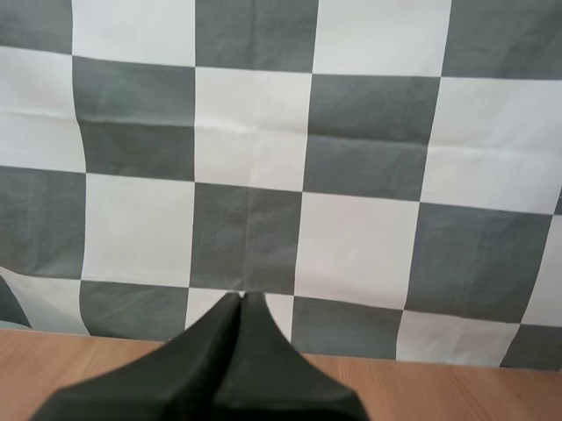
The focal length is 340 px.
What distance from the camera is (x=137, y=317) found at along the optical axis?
1.633ft

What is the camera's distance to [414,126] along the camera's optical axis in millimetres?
436

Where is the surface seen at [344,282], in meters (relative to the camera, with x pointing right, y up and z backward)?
(0.088, -0.098, -0.485)

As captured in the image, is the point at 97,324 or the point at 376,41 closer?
the point at 376,41

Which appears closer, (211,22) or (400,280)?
(211,22)

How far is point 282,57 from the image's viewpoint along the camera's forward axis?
43.6 centimetres

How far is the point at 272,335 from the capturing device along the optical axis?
83 millimetres

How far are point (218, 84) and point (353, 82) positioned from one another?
0.177 metres

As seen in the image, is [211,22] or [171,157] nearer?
[211,22]

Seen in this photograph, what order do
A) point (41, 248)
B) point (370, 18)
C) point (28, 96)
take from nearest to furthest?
1. point (370, 18)
2. point (28, 96)
3. point (41, 248)

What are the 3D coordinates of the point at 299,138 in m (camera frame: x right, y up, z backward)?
(0.023, 0.102, -0.459)

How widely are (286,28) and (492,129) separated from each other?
0.950ft

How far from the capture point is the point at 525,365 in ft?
1.619

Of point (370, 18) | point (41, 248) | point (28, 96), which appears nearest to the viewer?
point (370, 18)

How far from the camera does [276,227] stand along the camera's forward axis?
0.488m

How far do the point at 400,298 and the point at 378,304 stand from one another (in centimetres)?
3.3

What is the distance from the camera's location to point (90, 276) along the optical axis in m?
0.496

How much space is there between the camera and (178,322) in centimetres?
49.9

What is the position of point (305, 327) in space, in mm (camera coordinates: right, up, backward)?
(32, -168, -501)

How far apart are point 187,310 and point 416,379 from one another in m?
0.338

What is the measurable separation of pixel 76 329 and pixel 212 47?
451mm

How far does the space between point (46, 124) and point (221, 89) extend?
0.244 m

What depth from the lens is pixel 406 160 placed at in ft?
1.467
